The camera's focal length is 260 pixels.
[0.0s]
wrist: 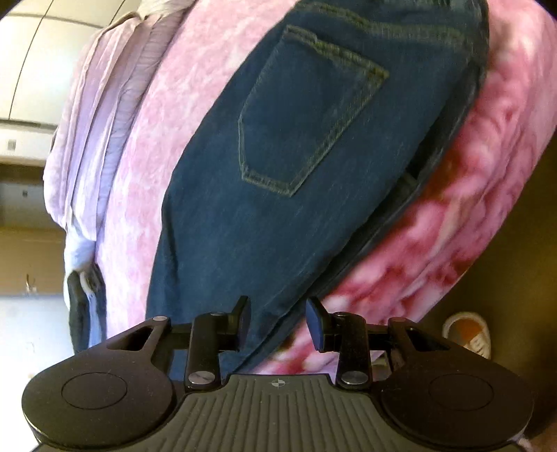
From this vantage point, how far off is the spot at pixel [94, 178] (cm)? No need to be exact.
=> 68
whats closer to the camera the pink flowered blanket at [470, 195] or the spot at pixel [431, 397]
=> spot at pixel [431, 397]
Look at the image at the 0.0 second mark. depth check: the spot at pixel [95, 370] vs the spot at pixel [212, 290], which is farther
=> spot at pixel [212, 290]
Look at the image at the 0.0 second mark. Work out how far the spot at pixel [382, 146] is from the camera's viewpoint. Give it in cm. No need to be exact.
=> 15
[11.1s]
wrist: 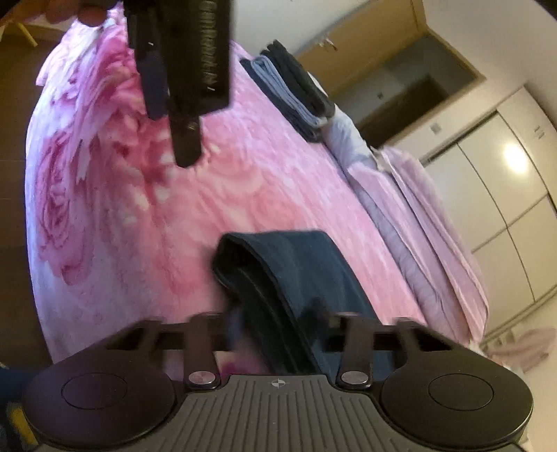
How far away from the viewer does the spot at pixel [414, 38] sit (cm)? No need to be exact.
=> 156
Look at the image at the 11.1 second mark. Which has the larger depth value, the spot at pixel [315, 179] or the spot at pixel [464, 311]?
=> spot at pixel [464, 311]
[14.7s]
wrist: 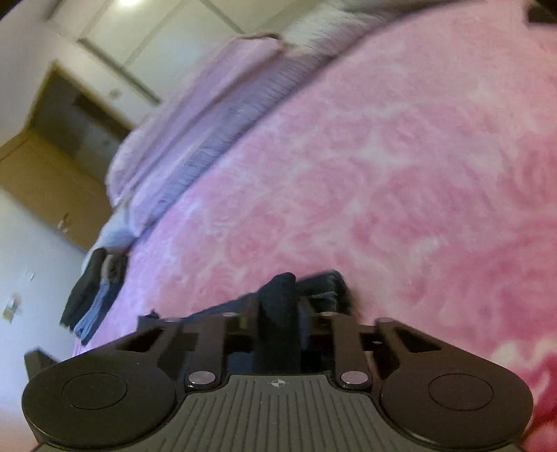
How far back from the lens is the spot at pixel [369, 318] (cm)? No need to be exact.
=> 18
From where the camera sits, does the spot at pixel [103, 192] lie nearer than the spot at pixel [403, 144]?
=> No
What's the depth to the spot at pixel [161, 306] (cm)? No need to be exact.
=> 45
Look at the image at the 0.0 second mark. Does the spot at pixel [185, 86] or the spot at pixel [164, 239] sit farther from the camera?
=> spot at pixel [185, 86]
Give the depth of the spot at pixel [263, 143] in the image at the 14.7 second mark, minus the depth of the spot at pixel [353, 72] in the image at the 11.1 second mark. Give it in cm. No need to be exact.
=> -149
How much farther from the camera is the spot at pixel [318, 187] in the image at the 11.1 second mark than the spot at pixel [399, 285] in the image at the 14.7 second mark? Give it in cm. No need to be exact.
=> 28
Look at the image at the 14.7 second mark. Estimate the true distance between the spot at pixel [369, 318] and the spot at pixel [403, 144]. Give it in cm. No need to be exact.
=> 19
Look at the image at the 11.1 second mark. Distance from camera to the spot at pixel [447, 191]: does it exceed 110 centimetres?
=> Yes
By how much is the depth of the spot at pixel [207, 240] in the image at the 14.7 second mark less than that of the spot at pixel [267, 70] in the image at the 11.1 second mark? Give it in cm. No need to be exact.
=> 17
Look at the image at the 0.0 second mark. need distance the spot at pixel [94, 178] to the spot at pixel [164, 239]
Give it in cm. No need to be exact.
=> 59
